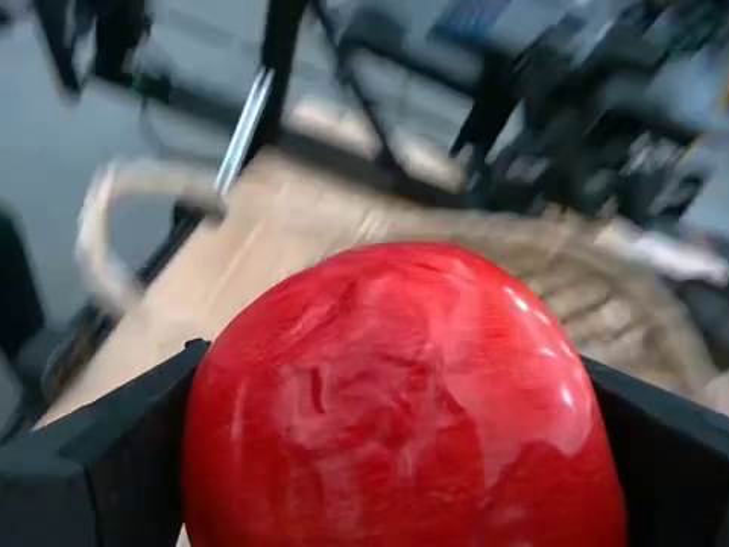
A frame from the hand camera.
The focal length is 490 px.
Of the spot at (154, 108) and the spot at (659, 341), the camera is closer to the spot at (659, 341).
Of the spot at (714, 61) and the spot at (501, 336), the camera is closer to the spot at (501, 336).
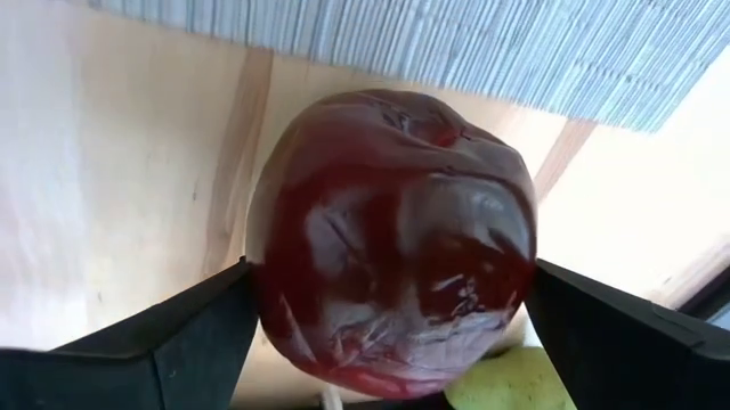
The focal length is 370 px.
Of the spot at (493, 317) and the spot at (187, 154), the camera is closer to the spot at (493, 317).
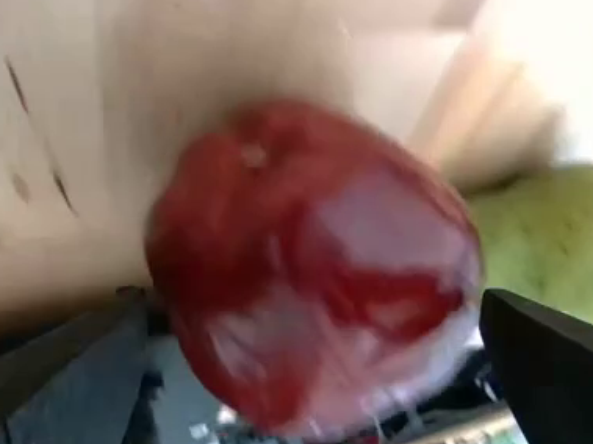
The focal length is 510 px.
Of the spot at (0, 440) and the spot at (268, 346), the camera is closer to the spot at (0, 440).
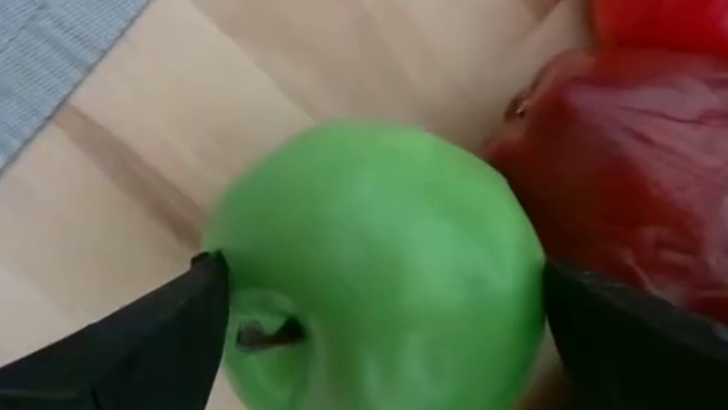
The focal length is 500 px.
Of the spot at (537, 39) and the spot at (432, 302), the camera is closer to the spot at (432, 302).
